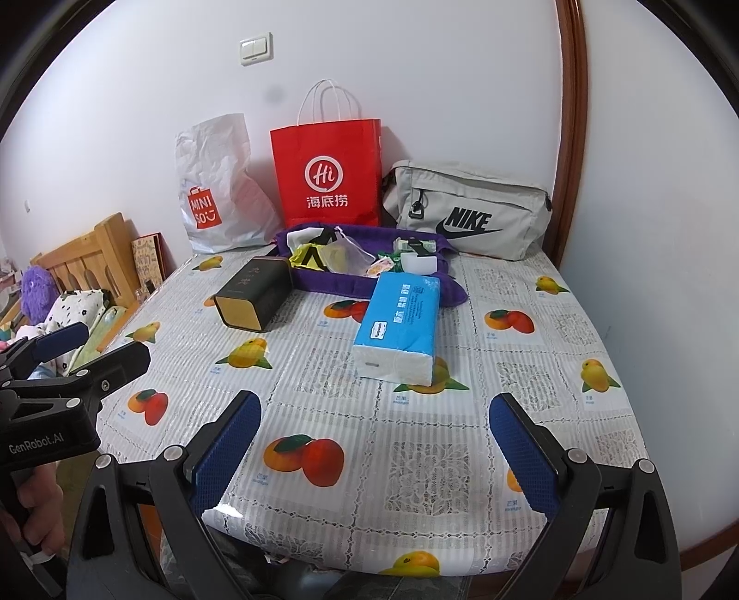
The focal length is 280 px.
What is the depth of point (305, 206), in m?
0.614
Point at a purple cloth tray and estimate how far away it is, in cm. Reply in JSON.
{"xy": [375, 240], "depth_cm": 60.9}
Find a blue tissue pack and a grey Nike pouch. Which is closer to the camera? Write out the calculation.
Blue tissue pack: pixel (396, 336), depth ~ 31.0 cm
Grey Nike pouch: pixel (486, 213), depth ~ 52.7 cm
Compare the depths: 31.0 < 52.7
Answer: blue tissue pack
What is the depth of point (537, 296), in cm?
46.1
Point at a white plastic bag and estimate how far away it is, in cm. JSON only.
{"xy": [227, 211], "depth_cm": 53.5}
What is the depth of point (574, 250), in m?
0.628
